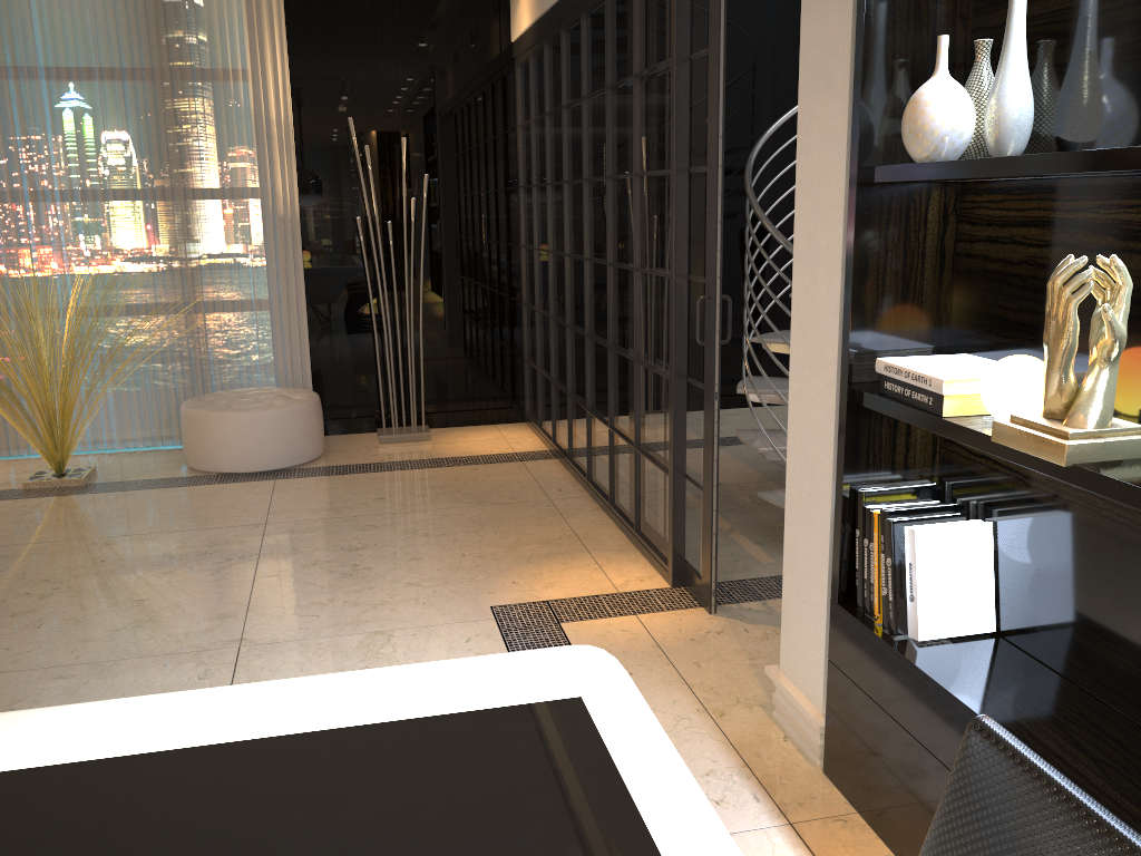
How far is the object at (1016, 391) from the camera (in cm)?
174.8
